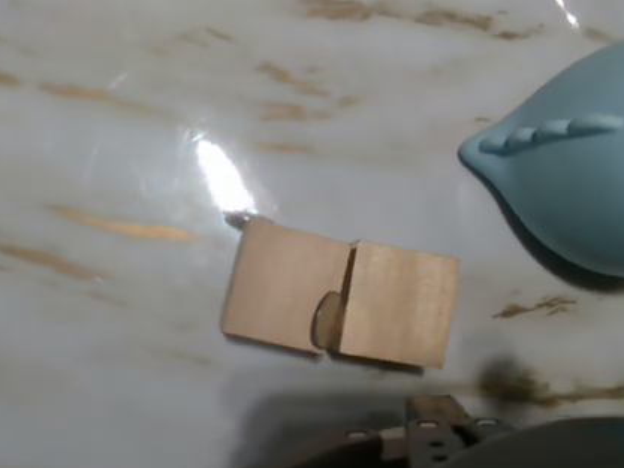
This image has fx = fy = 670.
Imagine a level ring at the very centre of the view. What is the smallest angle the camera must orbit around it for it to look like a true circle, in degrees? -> 8
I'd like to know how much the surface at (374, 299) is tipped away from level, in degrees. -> 1
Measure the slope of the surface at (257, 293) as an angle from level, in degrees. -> 1
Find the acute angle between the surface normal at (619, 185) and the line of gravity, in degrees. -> 61
